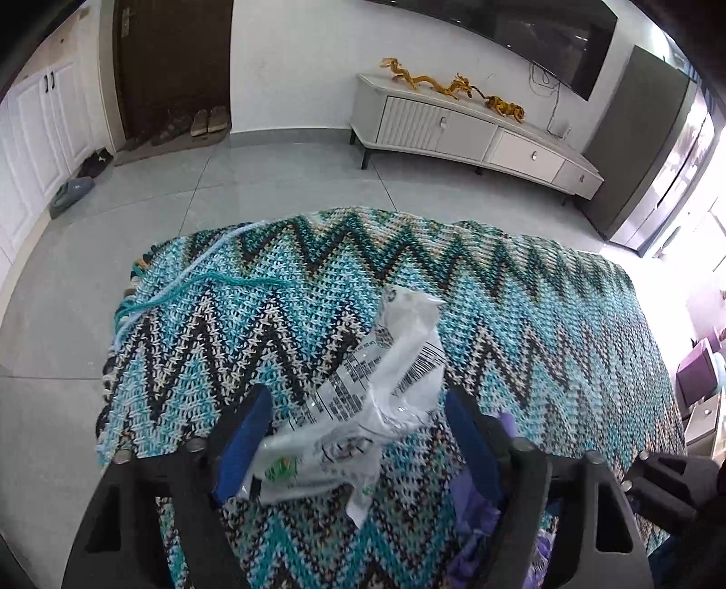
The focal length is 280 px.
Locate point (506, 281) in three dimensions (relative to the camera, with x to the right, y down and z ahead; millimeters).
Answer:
(119, -27, 201)

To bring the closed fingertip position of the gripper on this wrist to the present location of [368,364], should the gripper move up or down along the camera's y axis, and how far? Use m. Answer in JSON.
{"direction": "up", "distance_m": 0.018}

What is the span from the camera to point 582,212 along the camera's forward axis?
5.121 feet

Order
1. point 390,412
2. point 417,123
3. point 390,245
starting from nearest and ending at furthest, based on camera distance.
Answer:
point 390,412
point 390,245
point 417,123

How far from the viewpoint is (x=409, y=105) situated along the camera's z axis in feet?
2.868

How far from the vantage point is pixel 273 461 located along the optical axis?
0.095 metres

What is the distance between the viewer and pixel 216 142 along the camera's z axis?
1154mm

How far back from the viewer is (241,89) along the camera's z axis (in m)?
0.884

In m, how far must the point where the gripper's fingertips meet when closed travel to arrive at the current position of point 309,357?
0.031

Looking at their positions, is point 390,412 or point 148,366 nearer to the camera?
point 390,412

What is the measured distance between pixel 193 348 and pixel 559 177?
1.986 m

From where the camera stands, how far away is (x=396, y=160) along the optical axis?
1.248m

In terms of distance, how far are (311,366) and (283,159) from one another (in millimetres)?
1262

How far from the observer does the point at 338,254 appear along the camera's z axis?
0.181 meters

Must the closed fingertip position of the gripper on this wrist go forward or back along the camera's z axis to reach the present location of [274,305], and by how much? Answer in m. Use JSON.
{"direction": "forward", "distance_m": 0.023}

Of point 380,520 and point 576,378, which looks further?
point 576,378

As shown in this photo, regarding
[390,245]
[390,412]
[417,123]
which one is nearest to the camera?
[390,412]

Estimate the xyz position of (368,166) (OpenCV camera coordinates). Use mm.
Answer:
(47, -693, 1162)

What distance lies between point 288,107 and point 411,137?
23.99 inches

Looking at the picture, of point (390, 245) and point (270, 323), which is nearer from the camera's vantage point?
point (270, 323)

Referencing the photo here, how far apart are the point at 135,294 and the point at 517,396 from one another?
0.252 metres

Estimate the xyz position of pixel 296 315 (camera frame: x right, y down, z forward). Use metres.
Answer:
(-0.035, 0.000, 0.154)

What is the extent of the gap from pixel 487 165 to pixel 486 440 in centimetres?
153.2

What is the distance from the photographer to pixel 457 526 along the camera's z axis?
4.09 inches

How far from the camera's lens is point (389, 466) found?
120 mm

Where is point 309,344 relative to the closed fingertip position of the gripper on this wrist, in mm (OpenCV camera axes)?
(-25, -20, 15)
